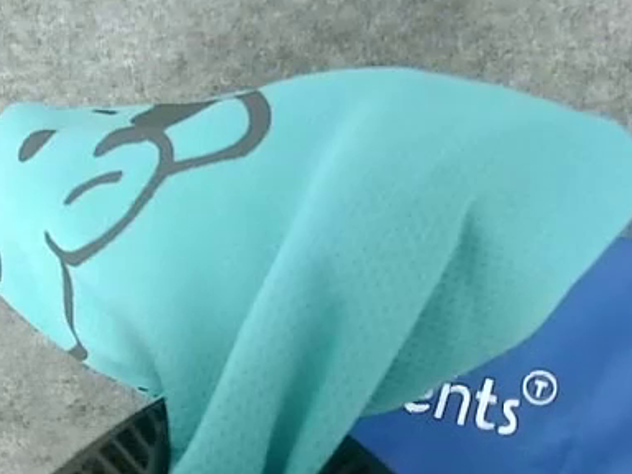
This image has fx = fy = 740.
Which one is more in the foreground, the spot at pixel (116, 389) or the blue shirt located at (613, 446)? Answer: blue shirt located at (613, 446)
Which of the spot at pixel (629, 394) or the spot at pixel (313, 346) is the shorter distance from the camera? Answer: spot at pixel (313, 346)
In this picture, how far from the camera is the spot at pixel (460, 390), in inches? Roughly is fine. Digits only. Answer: 10
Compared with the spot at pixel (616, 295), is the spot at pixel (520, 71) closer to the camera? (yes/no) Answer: no
